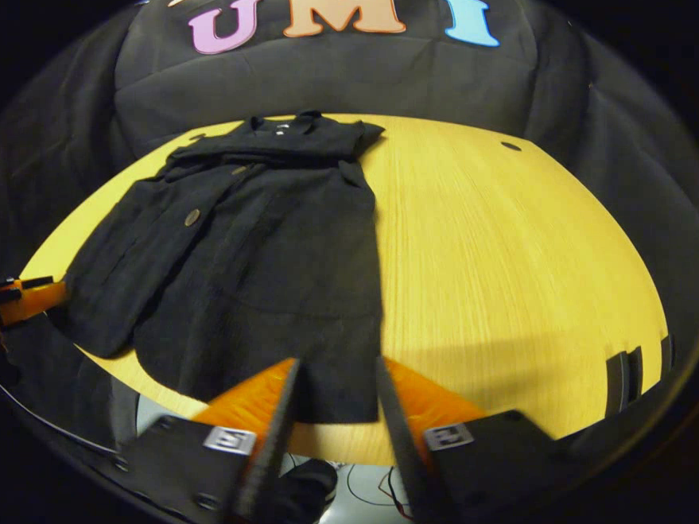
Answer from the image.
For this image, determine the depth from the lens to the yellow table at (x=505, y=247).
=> 24.8 centimetres.
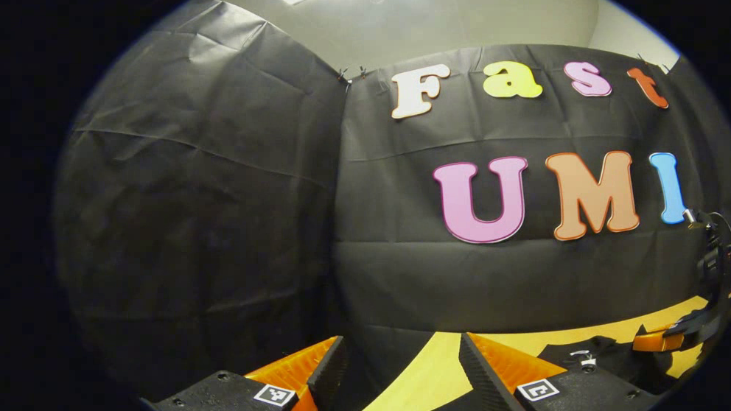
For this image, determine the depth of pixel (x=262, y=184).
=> 59.9 centimetres.
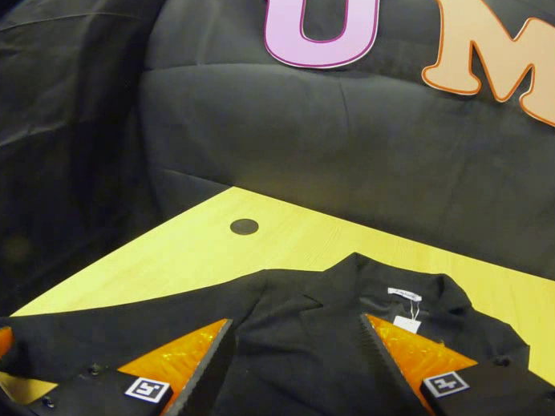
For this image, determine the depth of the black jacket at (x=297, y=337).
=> 25.2 centimetres.
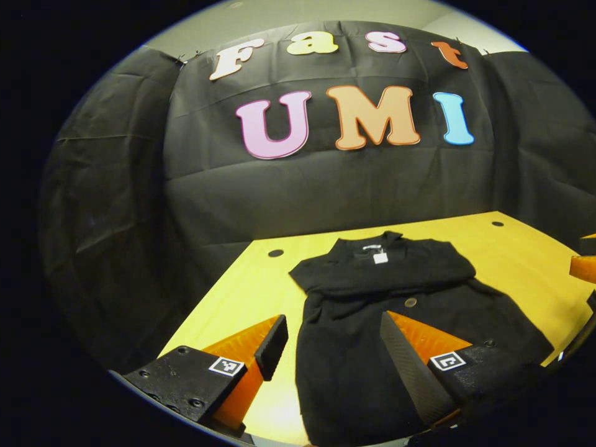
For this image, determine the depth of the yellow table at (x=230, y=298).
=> 40.5 centimetres.
